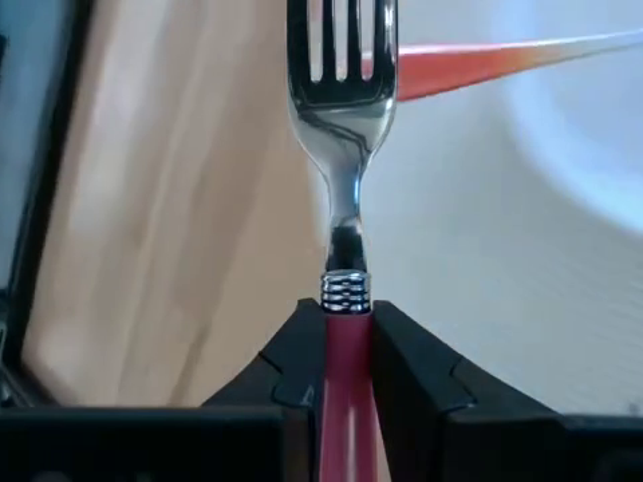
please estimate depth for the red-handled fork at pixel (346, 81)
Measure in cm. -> 9.8 centimeters.
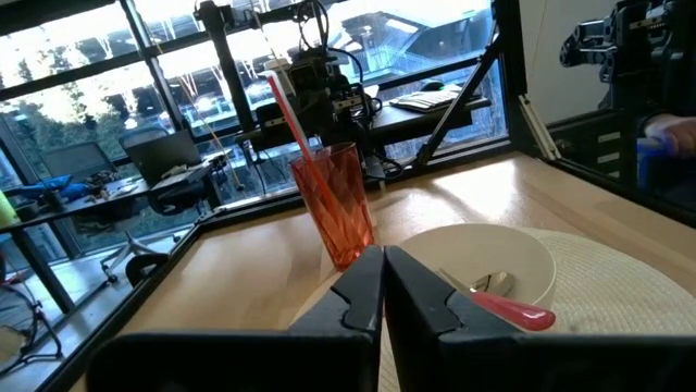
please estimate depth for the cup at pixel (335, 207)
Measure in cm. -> 44.0 centimeters.
